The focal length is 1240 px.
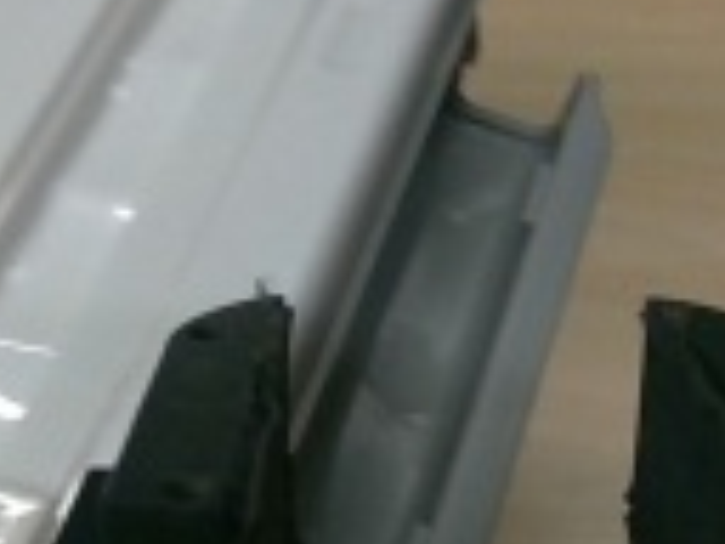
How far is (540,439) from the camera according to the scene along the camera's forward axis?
25.7 cm

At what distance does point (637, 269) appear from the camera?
10.90 inches

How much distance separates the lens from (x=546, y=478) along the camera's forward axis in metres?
0.251

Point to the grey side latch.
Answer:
(495, 342)

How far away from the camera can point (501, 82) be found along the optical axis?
317 mm
